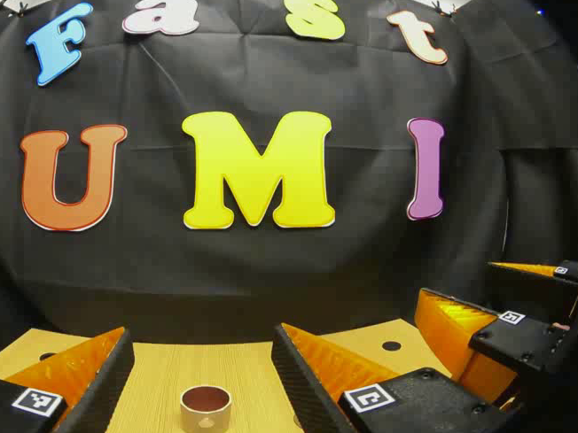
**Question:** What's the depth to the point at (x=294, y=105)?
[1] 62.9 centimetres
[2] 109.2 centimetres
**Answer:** 1

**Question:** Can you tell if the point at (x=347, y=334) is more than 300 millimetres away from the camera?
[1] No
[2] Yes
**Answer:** 2

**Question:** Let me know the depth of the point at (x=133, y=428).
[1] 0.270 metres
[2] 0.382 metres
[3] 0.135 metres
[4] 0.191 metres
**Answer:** 1

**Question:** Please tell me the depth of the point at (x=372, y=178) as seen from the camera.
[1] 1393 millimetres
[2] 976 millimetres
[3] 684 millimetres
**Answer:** 3

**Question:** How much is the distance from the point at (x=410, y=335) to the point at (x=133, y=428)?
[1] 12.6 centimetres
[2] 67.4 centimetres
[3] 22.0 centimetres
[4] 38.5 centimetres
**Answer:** 2

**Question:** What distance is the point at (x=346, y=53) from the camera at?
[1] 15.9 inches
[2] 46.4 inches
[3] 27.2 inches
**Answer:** 3

